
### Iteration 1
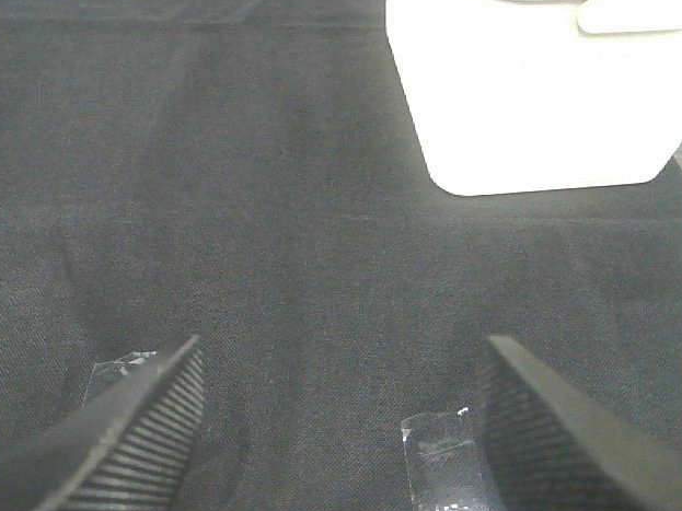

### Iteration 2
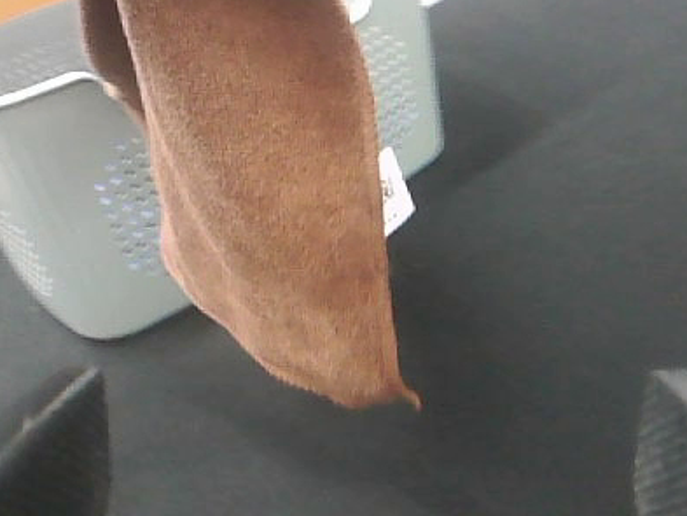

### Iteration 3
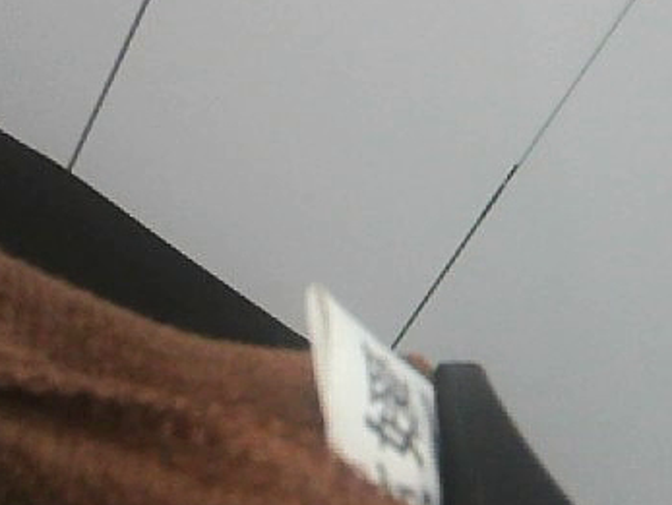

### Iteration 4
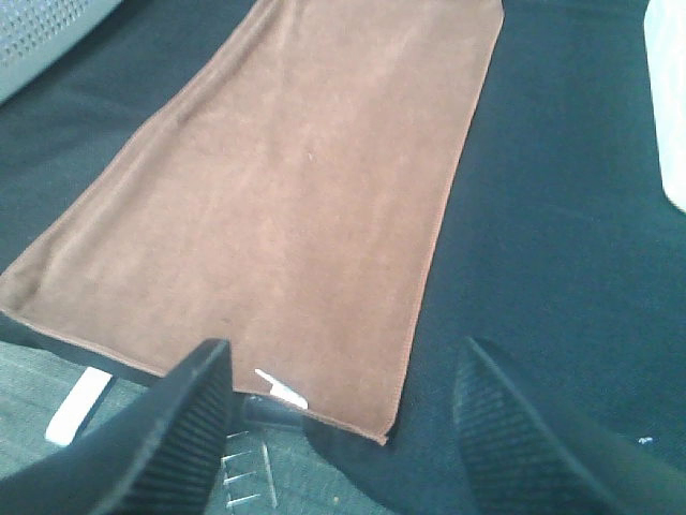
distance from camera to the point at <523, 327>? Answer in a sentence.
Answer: Measured from the camera, the point at <523, 327> is 39.1 centimeters away.
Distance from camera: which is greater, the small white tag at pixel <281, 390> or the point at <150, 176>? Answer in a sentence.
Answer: Between the small white tag at pixel <281, 390> and the point at <150, 176>, the object deeper in the scene is the point at <150, 176>.
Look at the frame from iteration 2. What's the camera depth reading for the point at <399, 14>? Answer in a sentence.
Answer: The distance between the lens and the point at <399, 14> is 49.6 centimeters.
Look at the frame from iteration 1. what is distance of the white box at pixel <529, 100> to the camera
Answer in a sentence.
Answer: The white box at pixel <529, 100> has a depth from the camera of 39.7 centimeters.
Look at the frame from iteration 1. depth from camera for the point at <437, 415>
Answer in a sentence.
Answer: The distance from the camera to the point at <437, 415> is 36.6 centimeters.
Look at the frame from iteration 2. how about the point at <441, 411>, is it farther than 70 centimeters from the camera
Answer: No.
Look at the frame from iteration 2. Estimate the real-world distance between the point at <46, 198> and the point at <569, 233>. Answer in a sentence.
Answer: In the real scene, the point at <46, 198> and the point at <569, 233> are separated by 28.1 centimeters, point to point.
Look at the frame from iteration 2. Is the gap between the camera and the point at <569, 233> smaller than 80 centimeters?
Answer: Yes.
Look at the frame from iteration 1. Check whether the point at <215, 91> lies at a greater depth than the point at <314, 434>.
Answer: Yes.
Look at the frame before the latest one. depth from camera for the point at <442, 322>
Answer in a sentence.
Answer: The camera is separated from the point at <442, 322> by 78.0 centimeters.
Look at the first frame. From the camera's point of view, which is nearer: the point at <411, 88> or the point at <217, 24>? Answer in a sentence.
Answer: Of the point at <217, 24> and the point at <411, 88>, the one nearer the lens is the point at <411, 88>.
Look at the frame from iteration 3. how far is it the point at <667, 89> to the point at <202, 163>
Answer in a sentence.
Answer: A string stretched from the point at <667, 89> to the point at <202, 163> would measure 37.3 centimeters.
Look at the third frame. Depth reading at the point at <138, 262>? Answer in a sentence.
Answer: The distance between the camera and the point at <138, 262> comes out to 83.0 centimeters.
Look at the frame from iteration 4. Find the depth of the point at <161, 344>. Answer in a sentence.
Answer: The z-distance from the camera to the point at <161, 344> is 40.2 centimeters.
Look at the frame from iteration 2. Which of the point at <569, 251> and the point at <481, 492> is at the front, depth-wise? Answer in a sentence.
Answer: The nearer to the camera, of the point at <569, 251> and the point at <481, 492>, is the point at <481, 492>.
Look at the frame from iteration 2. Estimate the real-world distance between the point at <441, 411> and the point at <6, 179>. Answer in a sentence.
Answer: The distance separating the point at <441, 411> and the point at <6, 179> is roughly 23.2 centimeters.
